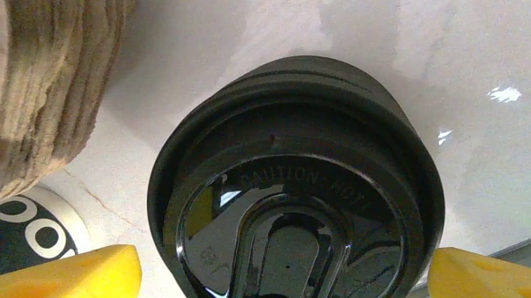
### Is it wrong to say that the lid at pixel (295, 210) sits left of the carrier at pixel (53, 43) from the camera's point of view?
Yes

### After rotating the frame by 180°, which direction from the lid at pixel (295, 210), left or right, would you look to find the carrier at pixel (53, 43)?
Right

